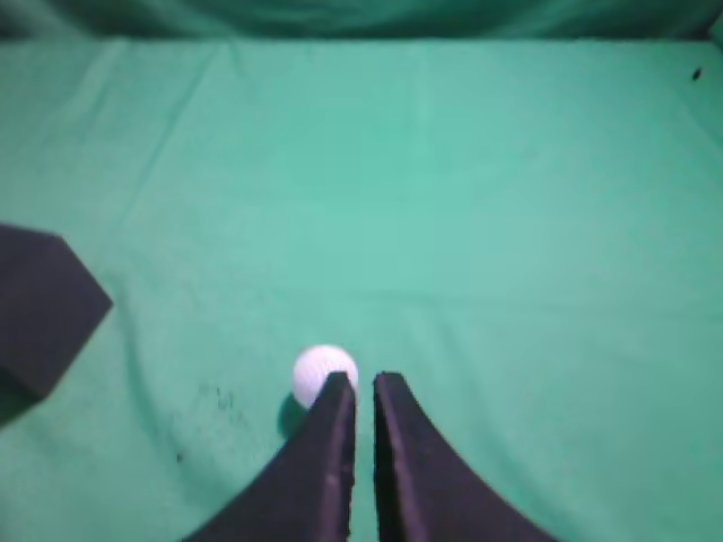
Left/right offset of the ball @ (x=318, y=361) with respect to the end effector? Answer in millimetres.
21 mm left.

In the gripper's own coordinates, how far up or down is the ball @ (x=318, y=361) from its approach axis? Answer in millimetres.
118 mm down.

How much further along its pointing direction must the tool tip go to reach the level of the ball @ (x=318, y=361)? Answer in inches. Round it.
Approx. 7 in.

